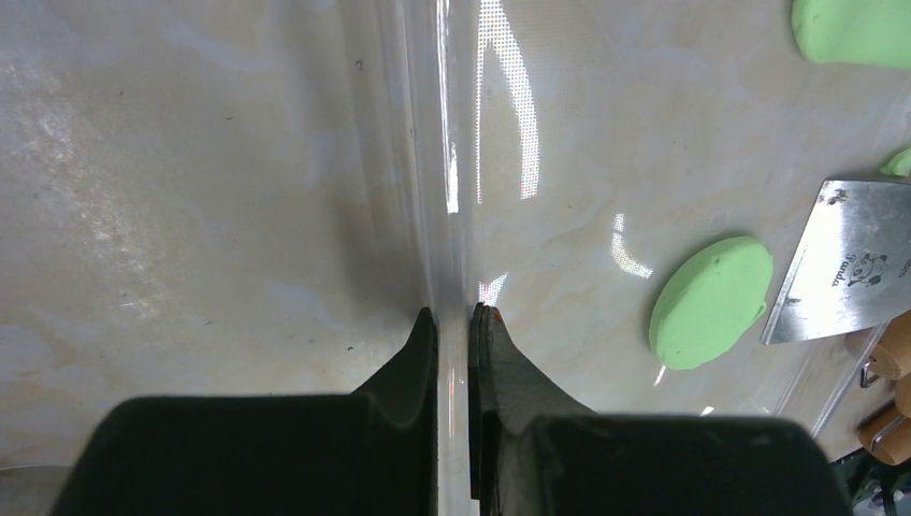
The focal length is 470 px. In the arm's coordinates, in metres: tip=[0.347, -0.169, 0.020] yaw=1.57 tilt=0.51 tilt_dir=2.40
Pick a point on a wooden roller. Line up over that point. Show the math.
Wooden roller: pixel (890, 364)
Where the gripper would land: (456, 308)
Gap right in the picture ≈ 0.255 m
Gap up in the picture ≈ -0.091 m
Picture right, in the arm's axes = (cos(yaw), sin(yaw)) = (cos(1.57), sin(1.57)) = (0.001, 1.000)
Picture up, in the arm's axes = (-sin(yaw), cos(yaw)) = (-1.000, 0.001)
Move = gap right × picture right + gap up × picture up = 0.255 × (0.001, 1.000) + (-0.091) × (-1.000, 0.001) = (0.091, 0.255) m
Target = tip + move = (0.347, -0.169) + (0.091, 0.255) = (0.438, 0.086) m
Distance to move = √(0.091² + 0.255²) = 0.271 m
Already lined up (within 0.02 m)? 0.271 ≥ 0.02, so no
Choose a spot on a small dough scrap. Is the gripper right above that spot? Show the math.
Small dough scrap: pixel (710, 305)
Where the gripper would land: (456, 308)
Gap right in the picture ≈ 0.108 m
Gap up in the picture ≈ -0.020 m
Picture right, in the arm's axes = (cos(yaw), sin(yaw)) = (cos(1.57), sin(1.57)) = (0.001, 1.000)
Picture up, in the arm's axes = (-sin(yaw), cos(yaw)) = (-1.000, 0.001)
Move = gap right × picture right + gap up × picture up = 0.108 × (0.001, 1.000) + (-0.020) × (-1.000, 0.001) = (0.020, 0.108) m
Target = tip + move = (0.347, -0.169) + (0.020, 0.108) = (0.367, -0.061) m
Distance to move = √(0.020² + 0.108²) = 0.110 m
Lined up (within 0.02 m)? 0.110 ≥ 0.02, so no
